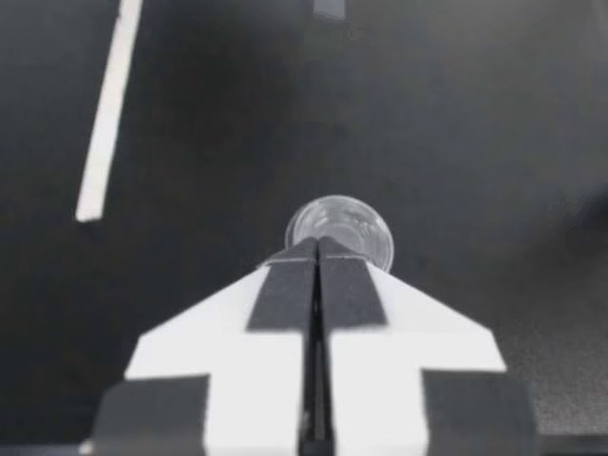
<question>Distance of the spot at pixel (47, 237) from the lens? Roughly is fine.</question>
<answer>Roughly 24 centimetres</answer>
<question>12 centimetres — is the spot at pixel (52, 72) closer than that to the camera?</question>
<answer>No</answer>
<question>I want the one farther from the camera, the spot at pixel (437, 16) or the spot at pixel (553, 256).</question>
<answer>The spot at pixel (437, 16)</answer>
